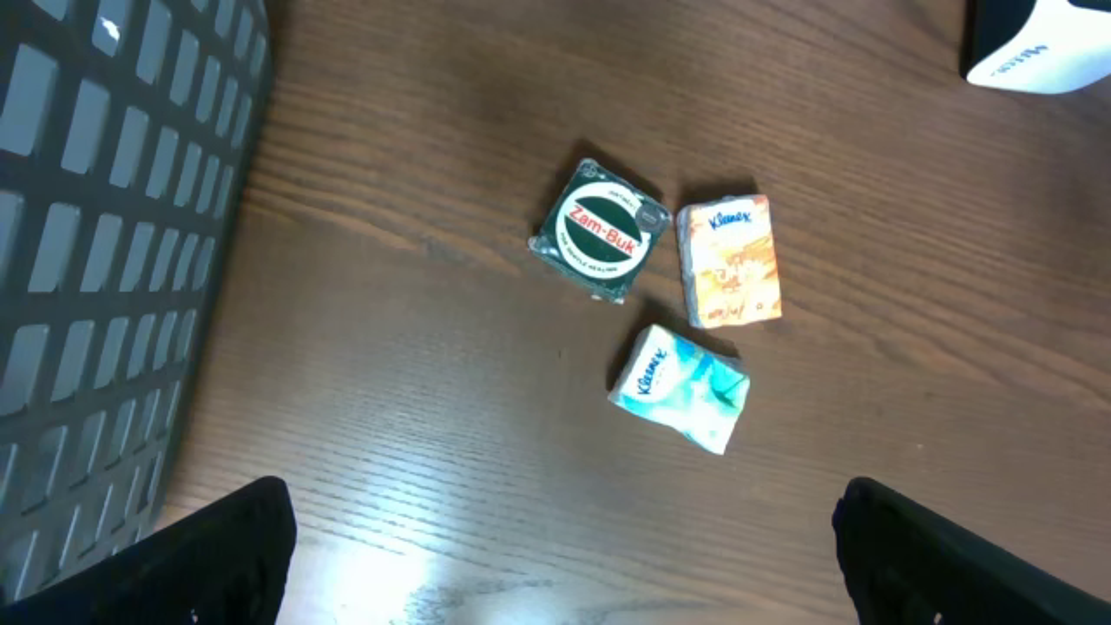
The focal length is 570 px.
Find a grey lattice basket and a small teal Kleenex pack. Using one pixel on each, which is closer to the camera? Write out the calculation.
Grey lattice basket: at (136, 75), depth ≈ 17.8 cm
Small teal Kleenex pack: at (681, 388), depth ≈ 32.2 cm
Depths: 17.8 < 32.2
Answer: grey lattice basket
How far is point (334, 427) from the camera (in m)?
0.328
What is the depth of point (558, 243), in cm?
32.0
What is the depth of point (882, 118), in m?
0.374
